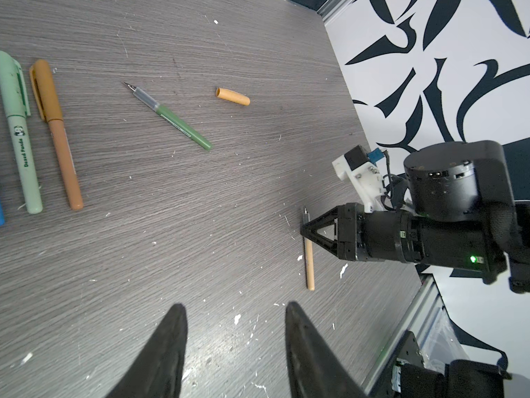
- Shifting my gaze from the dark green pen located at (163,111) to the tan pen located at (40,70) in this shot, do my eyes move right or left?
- Left.
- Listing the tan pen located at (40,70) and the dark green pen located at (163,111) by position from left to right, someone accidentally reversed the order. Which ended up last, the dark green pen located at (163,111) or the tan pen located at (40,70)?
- The tan pen.
